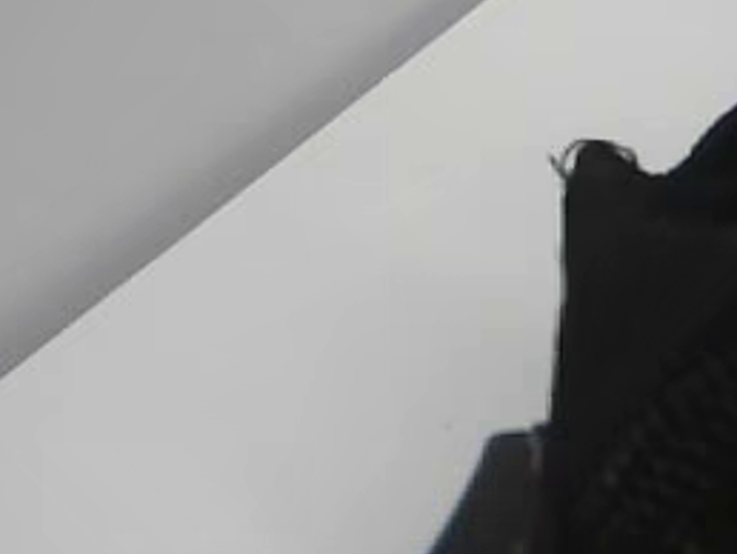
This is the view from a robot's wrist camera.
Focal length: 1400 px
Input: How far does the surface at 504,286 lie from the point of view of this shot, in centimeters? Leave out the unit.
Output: 45.4
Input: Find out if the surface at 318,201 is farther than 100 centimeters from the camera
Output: No
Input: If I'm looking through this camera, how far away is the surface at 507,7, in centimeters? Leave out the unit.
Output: 57.5
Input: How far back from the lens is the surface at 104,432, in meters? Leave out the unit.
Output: 0.465
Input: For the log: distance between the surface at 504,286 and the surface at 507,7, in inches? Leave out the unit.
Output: 6.6
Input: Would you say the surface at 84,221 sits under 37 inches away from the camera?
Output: Yes
